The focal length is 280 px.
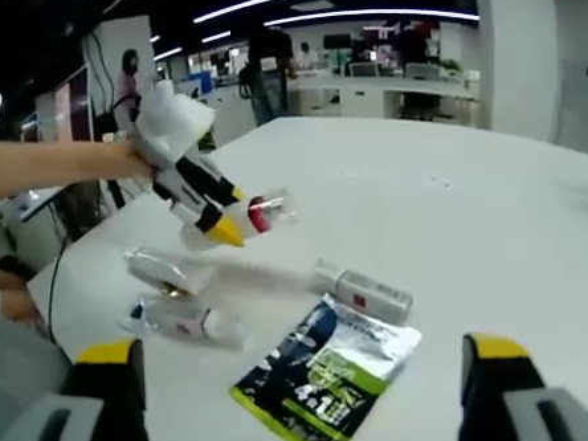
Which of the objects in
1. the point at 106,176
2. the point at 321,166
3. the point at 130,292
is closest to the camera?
the point at 106,176

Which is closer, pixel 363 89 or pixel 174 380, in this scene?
pixel 174 380

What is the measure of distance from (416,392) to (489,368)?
0.169m

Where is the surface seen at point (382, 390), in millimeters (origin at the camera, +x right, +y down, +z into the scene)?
(76, 149, 202)

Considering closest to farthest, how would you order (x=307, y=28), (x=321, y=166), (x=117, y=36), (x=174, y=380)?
(x=174, y=380) < (x=321, y=166) < (x=117, y=36) < (x=307, y=28)

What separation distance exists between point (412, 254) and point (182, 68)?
18.523 ft

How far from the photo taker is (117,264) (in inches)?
16.17

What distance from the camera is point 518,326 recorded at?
0.216 meters

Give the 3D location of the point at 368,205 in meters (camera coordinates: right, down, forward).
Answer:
(0.130, -0.025, 0.473)

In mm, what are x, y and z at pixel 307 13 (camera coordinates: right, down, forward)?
(242, -4070, 4377)

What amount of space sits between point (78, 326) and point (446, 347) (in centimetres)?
46.6

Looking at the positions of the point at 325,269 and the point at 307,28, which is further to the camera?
the point at 307,28

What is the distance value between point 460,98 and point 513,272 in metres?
2.165

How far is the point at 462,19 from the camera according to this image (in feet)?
11.168

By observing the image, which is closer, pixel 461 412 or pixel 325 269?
pixel 461 412

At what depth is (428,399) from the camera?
18.5 cm

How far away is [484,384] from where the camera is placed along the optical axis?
61 mm

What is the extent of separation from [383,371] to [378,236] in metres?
0.216

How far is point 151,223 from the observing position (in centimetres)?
51.7

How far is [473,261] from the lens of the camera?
1.040ft

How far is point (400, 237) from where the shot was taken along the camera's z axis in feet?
1.267

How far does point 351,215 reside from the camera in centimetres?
45.5

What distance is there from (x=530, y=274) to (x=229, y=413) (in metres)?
0.395
